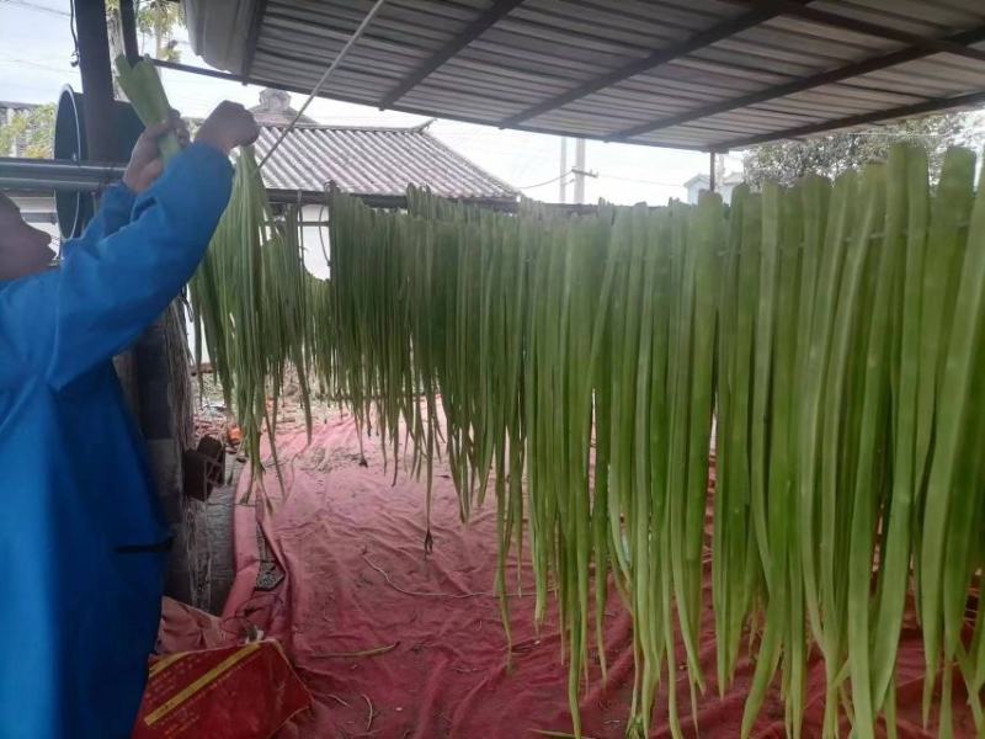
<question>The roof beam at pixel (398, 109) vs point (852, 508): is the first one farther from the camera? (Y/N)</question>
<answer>Y.</answer>
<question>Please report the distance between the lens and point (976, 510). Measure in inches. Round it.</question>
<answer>~53 inches.</answer>
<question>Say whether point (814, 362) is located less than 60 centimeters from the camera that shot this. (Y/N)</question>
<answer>N.</answer>
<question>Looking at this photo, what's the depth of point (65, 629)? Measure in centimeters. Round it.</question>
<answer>~193 centimeters.</answer>
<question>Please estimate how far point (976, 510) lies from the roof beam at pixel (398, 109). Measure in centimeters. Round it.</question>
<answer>~338 centimeters.</answer>
